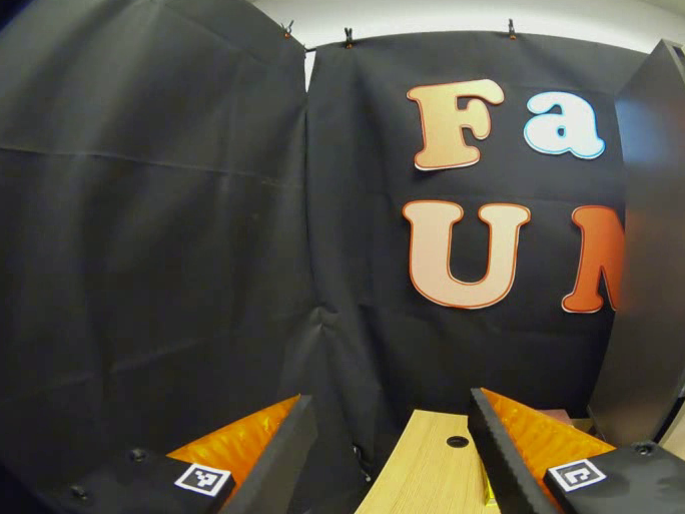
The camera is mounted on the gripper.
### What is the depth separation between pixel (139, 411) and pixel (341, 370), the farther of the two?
504 millimeters

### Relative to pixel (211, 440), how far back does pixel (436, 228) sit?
686 millimeters

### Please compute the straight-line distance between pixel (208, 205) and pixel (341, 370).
642 millimeters

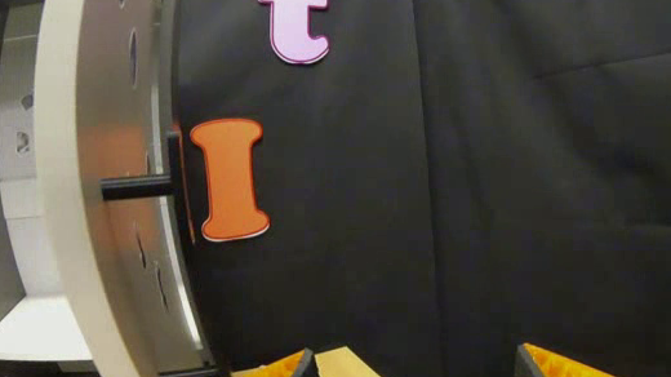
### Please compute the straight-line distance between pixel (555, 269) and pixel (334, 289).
561 millimeters

